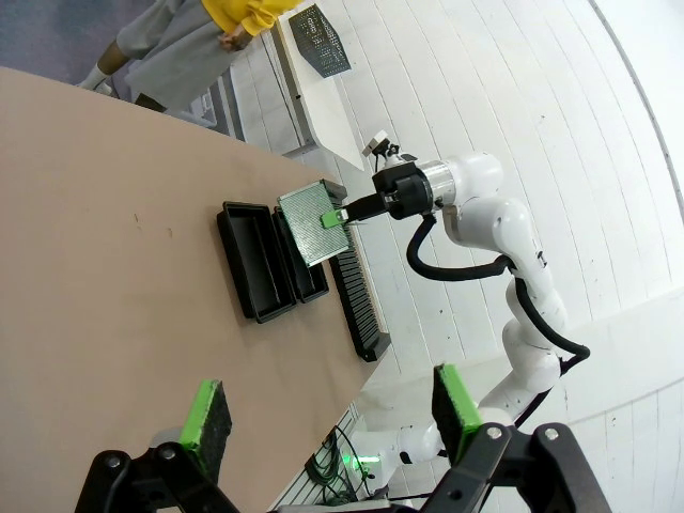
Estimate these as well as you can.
**Question:** Which is nearer to the camera, would you say: the spot at pixel (39,185) or the spot at pixel (590,414)?
**Answer:** The spot at pixel (39,185).

**Question:** For this image, is the camera closer to the spot at pixel (106,382) or not, when compared with the spot at pixel (62,49)? Answer yes or no.
**Answer:** Yes.

**Question:** Compute the depth of the spot at pixel (382,295) in camera coordinates.
**Answer:** 7.1 feet.

**Question:** Using depth, how far is the spot at pixel (62,49) from the spot at pixel (590,414)?
**Answer:** 10.4 feet.

**Question:** Camera-to-spot at pixel (549,418) range?
**Answer:** 5.8 feet.

**Question:** If I'm looking through this camera, how far away is the spot at pixel (609,199)?
**Answer:** 5.6 feet.

